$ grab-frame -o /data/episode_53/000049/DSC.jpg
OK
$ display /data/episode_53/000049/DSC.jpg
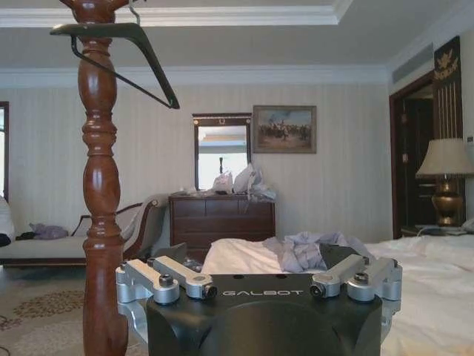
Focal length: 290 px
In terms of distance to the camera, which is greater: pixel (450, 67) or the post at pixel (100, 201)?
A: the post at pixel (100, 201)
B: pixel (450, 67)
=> B
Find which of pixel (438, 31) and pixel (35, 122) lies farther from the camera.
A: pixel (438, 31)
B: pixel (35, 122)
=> B
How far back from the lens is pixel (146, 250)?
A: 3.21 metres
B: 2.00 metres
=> A
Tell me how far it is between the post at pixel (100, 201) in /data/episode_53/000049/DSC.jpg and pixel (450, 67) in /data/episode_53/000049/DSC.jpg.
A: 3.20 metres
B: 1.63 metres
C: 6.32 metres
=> A
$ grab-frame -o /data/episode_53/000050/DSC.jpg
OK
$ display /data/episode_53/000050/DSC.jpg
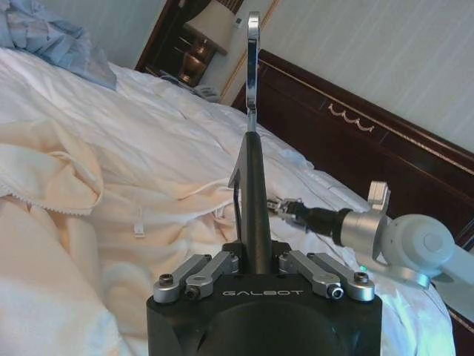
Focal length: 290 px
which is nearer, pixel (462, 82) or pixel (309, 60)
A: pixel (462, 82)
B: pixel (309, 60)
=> A
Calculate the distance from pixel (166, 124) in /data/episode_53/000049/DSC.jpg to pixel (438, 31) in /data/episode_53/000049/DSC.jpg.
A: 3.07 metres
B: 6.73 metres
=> A
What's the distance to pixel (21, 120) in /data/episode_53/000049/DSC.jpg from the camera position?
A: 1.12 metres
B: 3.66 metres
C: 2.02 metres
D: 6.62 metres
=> B
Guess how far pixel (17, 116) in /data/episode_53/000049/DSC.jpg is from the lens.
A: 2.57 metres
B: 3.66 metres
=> B
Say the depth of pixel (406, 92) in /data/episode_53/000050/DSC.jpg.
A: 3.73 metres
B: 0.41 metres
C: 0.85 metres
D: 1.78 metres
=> D
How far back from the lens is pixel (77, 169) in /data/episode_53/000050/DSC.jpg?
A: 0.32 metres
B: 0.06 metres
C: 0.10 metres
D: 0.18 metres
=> A
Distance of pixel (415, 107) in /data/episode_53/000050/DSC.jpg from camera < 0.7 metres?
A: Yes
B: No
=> B
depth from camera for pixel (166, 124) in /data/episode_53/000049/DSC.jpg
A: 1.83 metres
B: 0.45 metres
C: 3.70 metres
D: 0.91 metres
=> C
